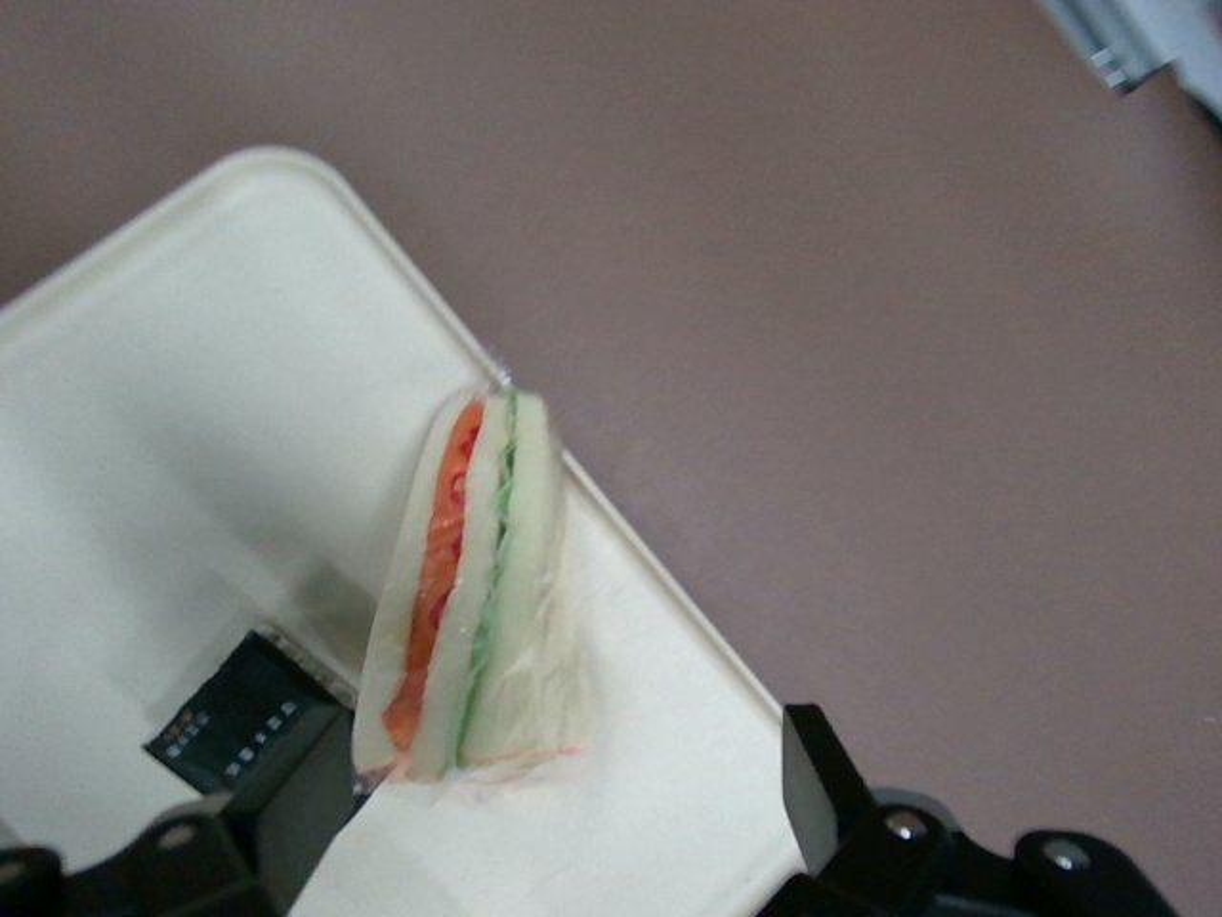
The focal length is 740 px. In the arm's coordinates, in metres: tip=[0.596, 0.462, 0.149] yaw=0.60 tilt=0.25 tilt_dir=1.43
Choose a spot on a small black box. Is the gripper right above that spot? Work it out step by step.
Small black box: at (239, 717)
Where the gripper would land: (539, 613)
Offset right in the image ~ -0.108 m
Offset up in the image ~ -0.033 m
Image right, in the arm's axes = (cos(yaw), sin(yaw)) = (cos(0.60), sin(0.60)) = (0.825, 0.565)
Image up, in the arm's axes = (-sin(yaw), cos(yaw)) = (-0.565, 0.825)
Move = offset right * image right + offset up * image up = -0.108 * (0.825, 0.565) + (-0.033) * (-0.565, 0.825) = (-0.070, -0.088) m
New position = tip + move = (0.596, 0.462) + (-0.070, -0.088) = (0.526, 0.374) m
Length of the move = sqrt((-0.070)**2 + (-0.088)**2) = 0.112 m
Lined up (within 0.02 m)? 0.112 >= 0.02, so no
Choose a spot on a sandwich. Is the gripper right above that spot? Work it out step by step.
Sandwich: at (468, 600)
Where the gripper would land: (539, 613)
Offset right in the image ~ -0.027 m
Offset up in the image ~ 0.007 m
Image right, in the arm's axes = (cos(yaw), sin(yaw)) = (cos(0.60), sin(0.60)) = (0.825, 0.565)
Image up, in the arm's axes = (-sin(yaw), cos(yaw)) = (-0.565, 0.825)
Move = offset right * image right + offset up * image up = -0.027 * (0.825, 0.565) + 0.007 * (-0.565, 0.825) = (-0.026, -0.009) m
New position = tip + move = (0.596, 0.462) + (-0.026, -0.009) = (0.570, 0.453) m
Length of the move = sqrt((-0.026)**2 + (-0.009)**2) = 0.028 m
Lined up (within 0.02 m)? 0.028 >= 0.02, so no
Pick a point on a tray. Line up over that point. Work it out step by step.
Tray: at (170, 384)
Where the gripper would land: (539, 613)
Offset right in the image ~ -0.144 m
Offset up in the image ~ 0.092 m
Image right, in the arm's axes = (cos(yaw), sin(yaw)) = (cos(0.60), sin(0.60)) = (0.825, 0.565)
Image up, in the arm's axes = (-sin(yaw), cos(yaw)) = (-0.565, 0.825)
Move = offset right * image right + offset up * image up = -0.144 * (0.825, 0.565) + 0.092 * (-0.565, 0.825) = (-0.171, -0.005) m
New position = tip + move = (0.596, 0.462) + (-0.171, -0.005) = (0.425, 0.457) m
Length of the move = sqrt((-0.171)**2 + (-0.005)**2) = 0.171 m
Lined up before moving (within 0.02 m)? 0.171 >= 0.02, so no
